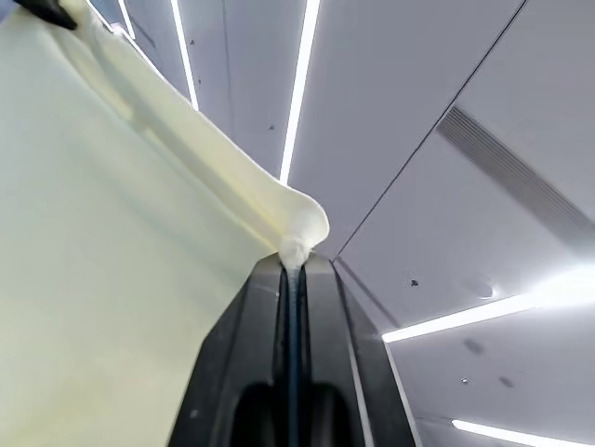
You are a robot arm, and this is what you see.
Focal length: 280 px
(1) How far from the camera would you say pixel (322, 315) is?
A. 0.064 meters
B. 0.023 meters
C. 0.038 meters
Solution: A.
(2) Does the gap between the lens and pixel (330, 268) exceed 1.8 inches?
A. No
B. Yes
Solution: B.
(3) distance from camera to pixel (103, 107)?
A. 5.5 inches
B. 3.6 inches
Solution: A.
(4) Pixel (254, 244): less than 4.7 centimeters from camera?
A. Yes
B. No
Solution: B.
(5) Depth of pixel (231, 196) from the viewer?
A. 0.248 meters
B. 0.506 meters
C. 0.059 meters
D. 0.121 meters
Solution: D.
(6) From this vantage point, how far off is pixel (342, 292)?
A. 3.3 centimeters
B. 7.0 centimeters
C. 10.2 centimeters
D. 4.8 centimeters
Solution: B.
